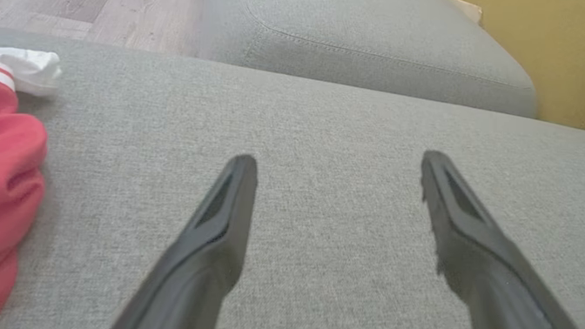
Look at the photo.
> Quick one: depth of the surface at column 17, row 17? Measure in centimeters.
About 105.3 centimeters
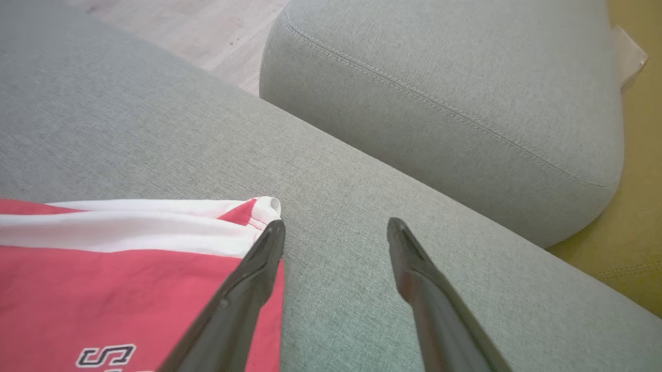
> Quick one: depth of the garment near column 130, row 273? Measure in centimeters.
About 12.6 centimeters
